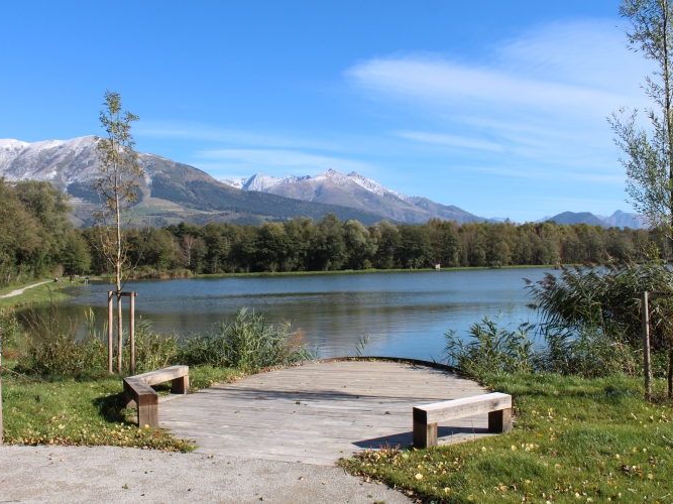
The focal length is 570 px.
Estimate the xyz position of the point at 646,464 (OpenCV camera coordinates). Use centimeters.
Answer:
(245, 168, 457)

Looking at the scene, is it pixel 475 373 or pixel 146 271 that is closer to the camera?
pixel 475 373

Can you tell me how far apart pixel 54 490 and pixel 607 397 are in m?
5.93

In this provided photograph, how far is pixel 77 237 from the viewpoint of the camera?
71.7 meters

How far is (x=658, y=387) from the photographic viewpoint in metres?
7.31

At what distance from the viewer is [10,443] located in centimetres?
539

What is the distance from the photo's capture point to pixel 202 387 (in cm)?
817

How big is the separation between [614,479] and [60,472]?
4.38m

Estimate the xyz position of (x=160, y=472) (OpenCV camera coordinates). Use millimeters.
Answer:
(-1454, 1826, 4639)

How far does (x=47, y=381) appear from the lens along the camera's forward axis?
8.49m

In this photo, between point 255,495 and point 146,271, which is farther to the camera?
point 146,271

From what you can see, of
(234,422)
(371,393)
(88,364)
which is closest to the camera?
(234,422)

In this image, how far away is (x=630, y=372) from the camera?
362 inches

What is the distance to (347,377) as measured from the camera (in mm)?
8996

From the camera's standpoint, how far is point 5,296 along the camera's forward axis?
120 feet

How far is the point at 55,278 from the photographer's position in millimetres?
63416

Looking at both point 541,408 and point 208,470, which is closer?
point 208,470

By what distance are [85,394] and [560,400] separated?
5.91m

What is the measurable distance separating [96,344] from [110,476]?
6.65 metres

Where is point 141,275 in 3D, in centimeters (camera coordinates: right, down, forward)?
(-2637, 322, 7575)

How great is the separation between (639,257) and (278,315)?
17639 millimetres

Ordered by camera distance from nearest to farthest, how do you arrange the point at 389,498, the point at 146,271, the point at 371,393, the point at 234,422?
the point at 389,498 < the point at 234,422 < the point at 371,393 < the point at 146,271

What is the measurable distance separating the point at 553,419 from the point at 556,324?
7136mm
